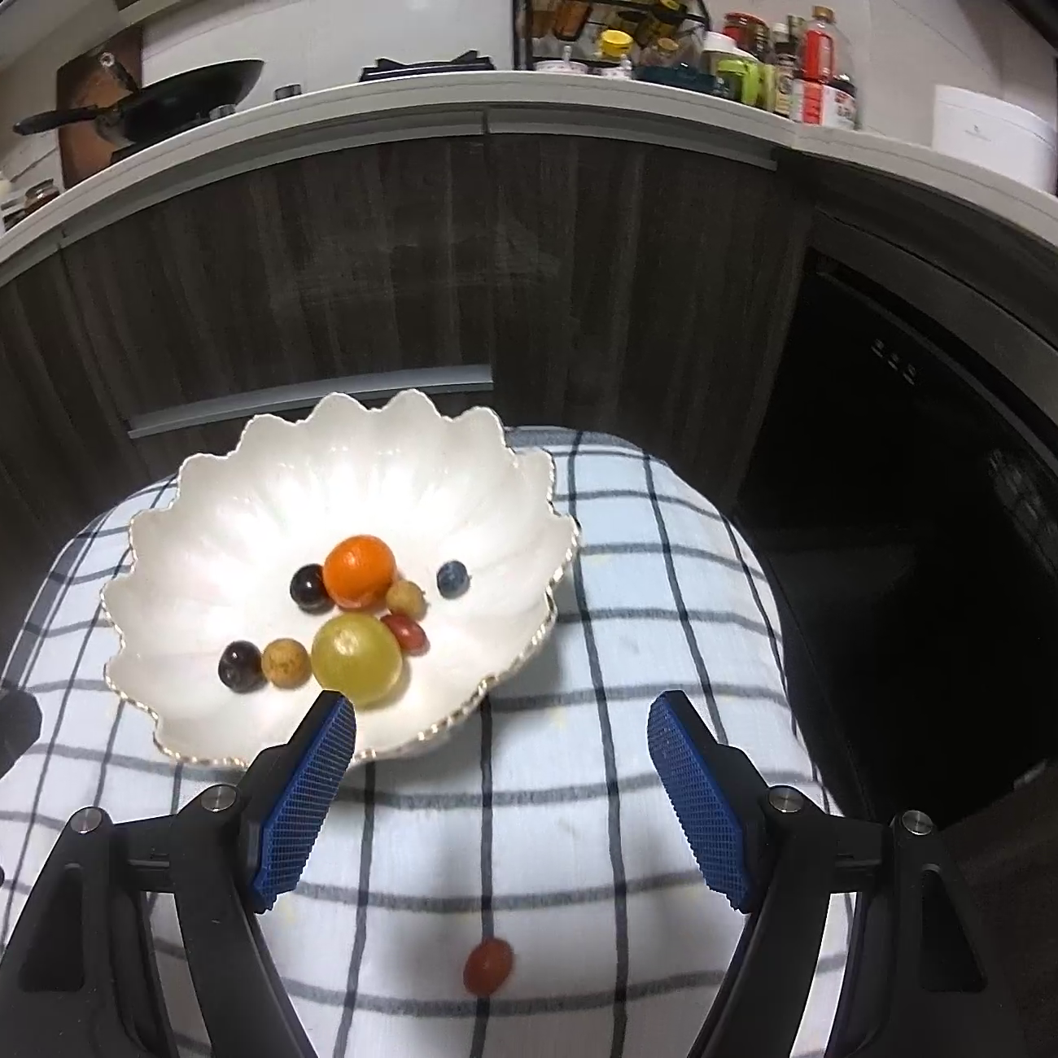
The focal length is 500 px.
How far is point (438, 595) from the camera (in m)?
0.303
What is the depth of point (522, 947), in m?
0.172
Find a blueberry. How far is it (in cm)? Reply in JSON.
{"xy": [239, 662], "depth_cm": 24.3}
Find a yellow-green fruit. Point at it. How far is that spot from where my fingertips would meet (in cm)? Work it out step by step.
Where the fingertips would meet: at (506, 699), depth ~ 12.9 cm
Yellow-green fruit: at (356, 659), depth ~ 23.1 cm
Forward = object depth - fingertip depth = 23.1 - 12.9 = 10.2 cm
Right of the fingertips ~ -7.1 cm
Down from the fingertips ~ 1.1 cm
Straight-line distance = sqrt(forward**2 + right**2 + down**2) = sqrt(10.2**2 + (-7.1)**2 + 1.1**2) = 12.5 cm
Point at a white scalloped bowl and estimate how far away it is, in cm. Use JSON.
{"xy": [429, 483], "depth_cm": 35.0}
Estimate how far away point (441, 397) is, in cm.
64.5
